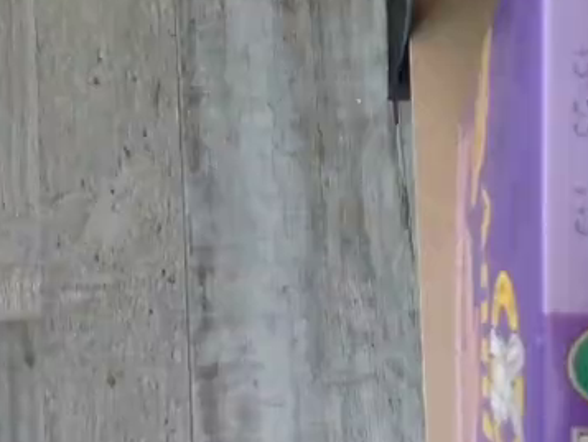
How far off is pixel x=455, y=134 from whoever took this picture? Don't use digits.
thirty-two centimetres
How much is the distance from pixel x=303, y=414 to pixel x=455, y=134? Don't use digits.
fourteen centimetres
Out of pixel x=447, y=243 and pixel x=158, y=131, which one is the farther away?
pixel x=158, y=131
